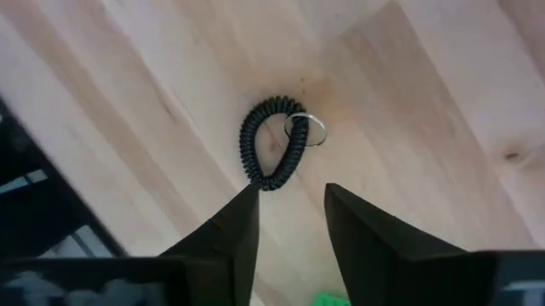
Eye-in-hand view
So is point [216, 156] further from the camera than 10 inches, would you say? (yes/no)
no

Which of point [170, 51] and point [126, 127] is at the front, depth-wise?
I'd say point [170, 51].

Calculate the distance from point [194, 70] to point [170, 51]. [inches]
Looks like 0.7 inches.

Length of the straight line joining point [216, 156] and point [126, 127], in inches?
Best guess: 2.9 inches.

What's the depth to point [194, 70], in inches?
It's 6.6 inches away.

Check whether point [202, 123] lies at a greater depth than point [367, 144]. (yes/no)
yes

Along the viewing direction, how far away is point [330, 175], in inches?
6.5 inches.

